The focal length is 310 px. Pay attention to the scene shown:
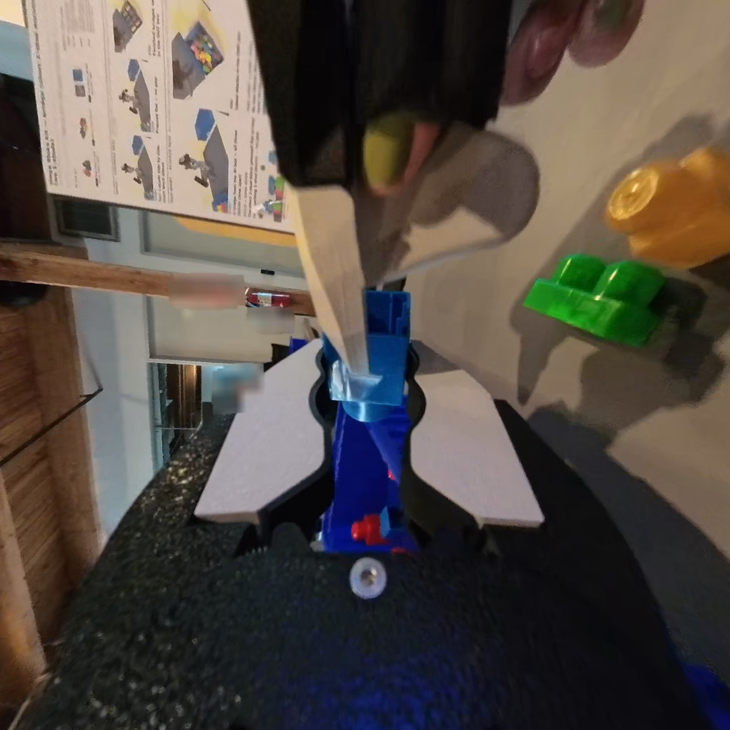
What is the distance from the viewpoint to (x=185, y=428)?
163.89 inches

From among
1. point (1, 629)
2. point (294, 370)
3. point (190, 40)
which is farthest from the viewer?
point (1, 629)

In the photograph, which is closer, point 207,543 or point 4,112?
point 207,543

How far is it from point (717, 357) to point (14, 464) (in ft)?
15.95

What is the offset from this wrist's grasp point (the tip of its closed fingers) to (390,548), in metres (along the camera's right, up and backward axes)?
(0.039, -0.292, -0.328)

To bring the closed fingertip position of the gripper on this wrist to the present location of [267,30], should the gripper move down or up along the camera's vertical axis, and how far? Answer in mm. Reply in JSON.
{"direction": "up", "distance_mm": 51}

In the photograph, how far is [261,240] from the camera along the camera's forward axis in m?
0.48

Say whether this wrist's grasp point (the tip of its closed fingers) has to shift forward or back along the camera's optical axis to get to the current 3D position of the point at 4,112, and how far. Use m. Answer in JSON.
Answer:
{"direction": "forward", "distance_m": 2.351}

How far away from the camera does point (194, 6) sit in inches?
15.37

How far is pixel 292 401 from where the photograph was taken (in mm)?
92

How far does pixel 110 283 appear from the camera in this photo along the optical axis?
7.224ft

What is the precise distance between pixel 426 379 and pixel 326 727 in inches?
3.17

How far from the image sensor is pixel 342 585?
0.160 ft

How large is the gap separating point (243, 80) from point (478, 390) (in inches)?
21.20

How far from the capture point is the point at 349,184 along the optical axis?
0.234 feet

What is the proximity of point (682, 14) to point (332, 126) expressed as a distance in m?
0.25

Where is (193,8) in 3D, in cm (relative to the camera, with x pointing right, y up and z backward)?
(-21.9, 45.5, -39.1)

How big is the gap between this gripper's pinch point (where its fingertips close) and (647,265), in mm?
152

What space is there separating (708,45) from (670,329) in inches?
5.57

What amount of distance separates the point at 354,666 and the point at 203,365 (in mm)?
4296

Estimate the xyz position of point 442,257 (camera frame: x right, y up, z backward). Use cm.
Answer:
(2.2, 3.0, -8.5)

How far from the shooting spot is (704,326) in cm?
14.8

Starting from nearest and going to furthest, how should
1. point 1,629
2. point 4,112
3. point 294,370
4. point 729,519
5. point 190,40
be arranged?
1. point 294,370
2. point 729,519
3. point 190,40
4. point 4,112
5. point 1,629

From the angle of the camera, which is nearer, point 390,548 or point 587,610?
point 587,610

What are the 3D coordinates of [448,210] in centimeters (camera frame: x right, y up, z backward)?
(2.2, 4.0, -8.0)

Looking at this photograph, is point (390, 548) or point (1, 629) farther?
point (1, 629)

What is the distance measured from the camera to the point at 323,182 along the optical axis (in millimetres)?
69
